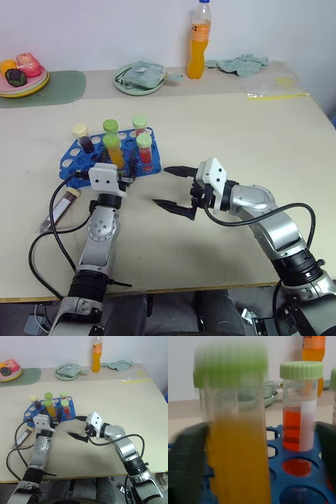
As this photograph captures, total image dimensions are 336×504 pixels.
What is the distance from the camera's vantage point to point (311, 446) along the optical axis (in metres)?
0.17

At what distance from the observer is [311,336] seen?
49.8cm

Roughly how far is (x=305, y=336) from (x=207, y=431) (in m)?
0.50

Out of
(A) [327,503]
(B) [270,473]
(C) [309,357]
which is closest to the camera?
(A) [327,503]

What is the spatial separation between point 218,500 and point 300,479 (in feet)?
0.19

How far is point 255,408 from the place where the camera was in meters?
0.09

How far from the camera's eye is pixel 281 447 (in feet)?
0.58

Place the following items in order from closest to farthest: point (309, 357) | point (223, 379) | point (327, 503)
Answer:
point (223, 379) < point (327, 503) < point (309, 357)

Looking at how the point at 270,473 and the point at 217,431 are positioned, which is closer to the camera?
the point at 217,431

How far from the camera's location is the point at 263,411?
0.10 m

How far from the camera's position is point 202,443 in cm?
9.2

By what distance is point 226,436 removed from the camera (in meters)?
0.09

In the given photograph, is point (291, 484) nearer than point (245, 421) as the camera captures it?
No

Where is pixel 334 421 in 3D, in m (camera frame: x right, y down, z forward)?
(0.048, 0.000, 0.115)

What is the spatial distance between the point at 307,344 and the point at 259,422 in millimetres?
480

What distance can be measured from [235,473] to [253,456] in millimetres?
12

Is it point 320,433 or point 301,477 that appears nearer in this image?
point 320,433

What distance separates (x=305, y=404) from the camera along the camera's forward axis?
0.16 m

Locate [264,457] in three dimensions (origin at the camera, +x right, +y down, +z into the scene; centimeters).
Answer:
(0.6, 1.9, 10.0)

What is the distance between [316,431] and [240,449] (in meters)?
0.04

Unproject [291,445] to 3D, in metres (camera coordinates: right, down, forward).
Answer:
(0.034, 0.022, 0.171)

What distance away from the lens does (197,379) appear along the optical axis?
3.95 inches

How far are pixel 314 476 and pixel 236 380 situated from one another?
9.0 cm
